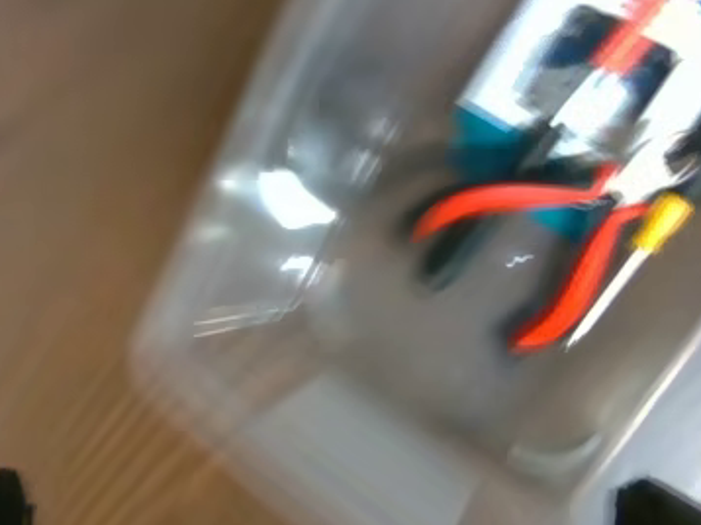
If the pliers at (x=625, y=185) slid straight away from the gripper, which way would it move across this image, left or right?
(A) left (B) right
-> (B)
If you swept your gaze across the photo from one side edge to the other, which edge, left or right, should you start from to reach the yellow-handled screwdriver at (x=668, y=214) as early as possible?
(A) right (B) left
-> (A)
